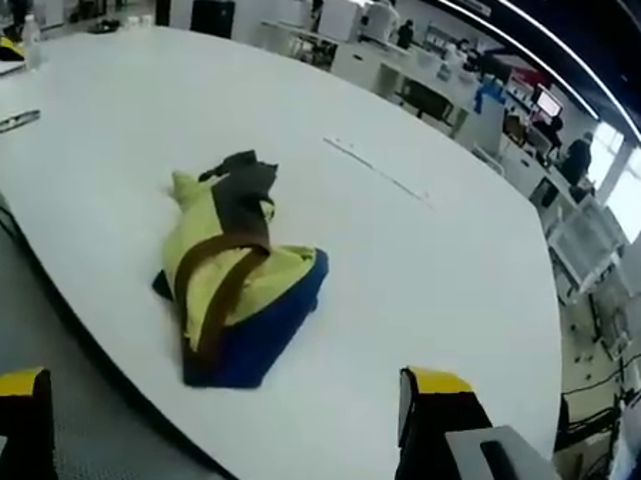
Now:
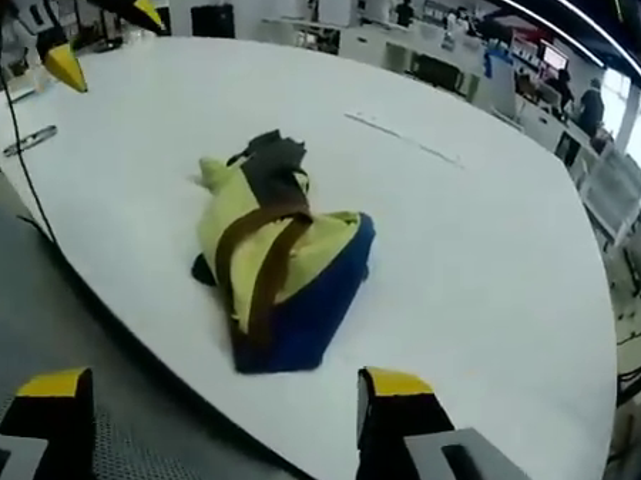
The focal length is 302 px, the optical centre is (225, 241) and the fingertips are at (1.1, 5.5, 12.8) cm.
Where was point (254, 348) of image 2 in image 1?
[201, 365]
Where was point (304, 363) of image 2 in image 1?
[246, 382]
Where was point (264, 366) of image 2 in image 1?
[209, 381]
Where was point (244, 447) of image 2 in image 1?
[185, 451]
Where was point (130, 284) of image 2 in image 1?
[93, 289]
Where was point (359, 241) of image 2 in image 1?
[311, 277]
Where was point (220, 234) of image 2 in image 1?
[182, 254]
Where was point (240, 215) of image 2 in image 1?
[203, 238]
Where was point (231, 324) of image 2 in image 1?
[183, 340]
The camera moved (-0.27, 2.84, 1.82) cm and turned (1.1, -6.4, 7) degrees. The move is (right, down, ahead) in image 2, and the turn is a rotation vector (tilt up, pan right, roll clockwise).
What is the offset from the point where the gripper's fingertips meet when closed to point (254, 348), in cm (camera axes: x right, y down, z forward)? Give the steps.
Match in image 1: (201, 365)
Lens distortion: too large to triangulate
Estimated depth ≈ 22.8 cm
Right of the camera ≈ 2.3 cm
Down from the camera ≈ 8.6 cm
Offset = (right, down, depth) - fingertips = (2.3, 8.6, 22.8) - (1.1, 5.5, 12.8) = (1.2, 3.1, 10.0) cm
Is that point where the fingertips would close? no
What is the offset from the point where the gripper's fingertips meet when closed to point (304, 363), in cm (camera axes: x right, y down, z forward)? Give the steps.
Match in image 1: (246, 382)
Lens distortion: too large to triangulate
Estimated depth ≈ 22.7 cm
Right of the camera ≈ 6.4 cm
Down from the camera ≈ 10.1 cm
Offset = (right, down, depth) - fingertips = (6.4, 10.1, 22.7) - (1.1, 5.5, 12.8) = (5.3, 4.6, 9.9) cm
Is that point where the fingertips would close? no
